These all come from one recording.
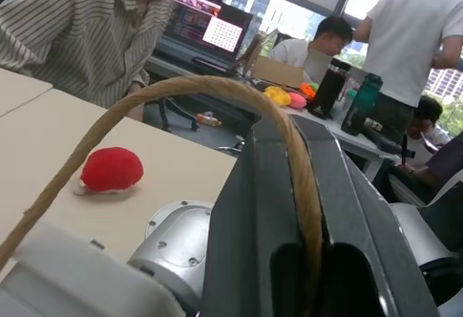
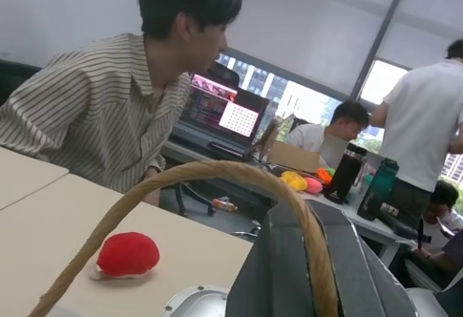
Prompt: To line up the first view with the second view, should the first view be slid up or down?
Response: down

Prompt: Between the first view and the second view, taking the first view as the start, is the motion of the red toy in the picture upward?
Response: no

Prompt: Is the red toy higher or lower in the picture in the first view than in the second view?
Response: higher

